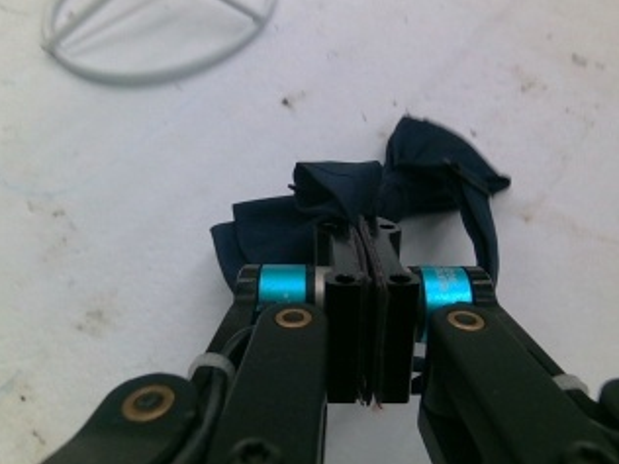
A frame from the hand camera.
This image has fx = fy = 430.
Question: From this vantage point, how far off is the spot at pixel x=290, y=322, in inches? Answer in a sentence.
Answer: The spot at pixel x=290, y=322 has a depth from the camera of 2.9 in.

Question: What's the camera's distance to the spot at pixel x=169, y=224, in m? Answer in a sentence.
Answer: Along the camera's viewing axis, the spot at pixel x=169, y=224 is 0.180 m out.

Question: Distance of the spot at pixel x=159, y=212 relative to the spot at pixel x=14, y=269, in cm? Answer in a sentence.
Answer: The vector from the spot at pixel x=14, y=269 to the spot at pixel x=159, y=212 has a length of 6.2 cm.

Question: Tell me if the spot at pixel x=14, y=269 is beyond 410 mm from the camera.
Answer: no

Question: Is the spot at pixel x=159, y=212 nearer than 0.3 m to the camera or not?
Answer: yes

